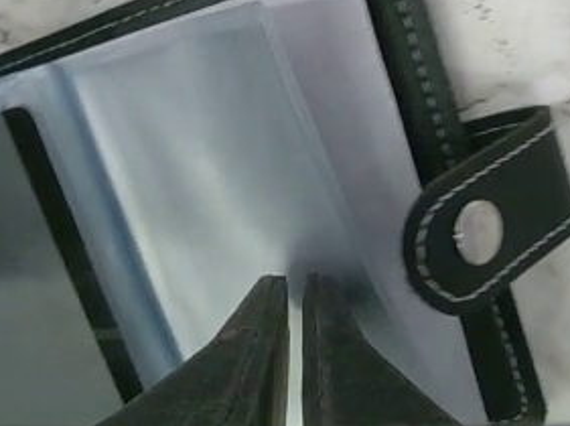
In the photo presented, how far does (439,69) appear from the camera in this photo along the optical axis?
13.5cm

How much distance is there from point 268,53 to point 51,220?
0.196 feet

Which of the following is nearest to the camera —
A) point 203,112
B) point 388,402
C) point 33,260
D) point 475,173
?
point 388,402

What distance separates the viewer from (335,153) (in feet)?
0.467

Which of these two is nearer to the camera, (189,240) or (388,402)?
(388,402)

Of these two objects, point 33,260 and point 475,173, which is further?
point 33,260

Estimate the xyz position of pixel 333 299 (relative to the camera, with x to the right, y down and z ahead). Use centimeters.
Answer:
(0.8, 1.4, 12.9)

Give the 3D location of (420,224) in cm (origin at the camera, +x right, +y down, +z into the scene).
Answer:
(2.0, 0.2, 11.4)

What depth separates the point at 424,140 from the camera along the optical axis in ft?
0.449

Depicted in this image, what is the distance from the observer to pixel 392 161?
139mm

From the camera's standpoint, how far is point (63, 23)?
163 millimetres

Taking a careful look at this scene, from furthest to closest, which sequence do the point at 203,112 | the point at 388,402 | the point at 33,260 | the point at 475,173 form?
the point at 33,260, the point at 203,112, the point at 475,173, the point at 388,402

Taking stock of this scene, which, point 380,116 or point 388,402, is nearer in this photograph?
point 388,402

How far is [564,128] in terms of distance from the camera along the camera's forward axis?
0.141 meters

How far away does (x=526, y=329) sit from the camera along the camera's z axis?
157 mm

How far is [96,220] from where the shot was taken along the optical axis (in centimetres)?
16.5

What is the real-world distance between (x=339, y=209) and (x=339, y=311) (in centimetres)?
2.8

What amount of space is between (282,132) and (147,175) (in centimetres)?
3.2

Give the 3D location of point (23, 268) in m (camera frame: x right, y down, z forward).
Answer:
(-0.055, 0.012, 0.173)

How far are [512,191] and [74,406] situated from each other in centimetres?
11.3

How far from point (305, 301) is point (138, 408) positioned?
6.0 centimetres

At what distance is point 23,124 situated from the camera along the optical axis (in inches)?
6.35

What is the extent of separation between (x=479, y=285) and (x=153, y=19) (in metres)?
0.078
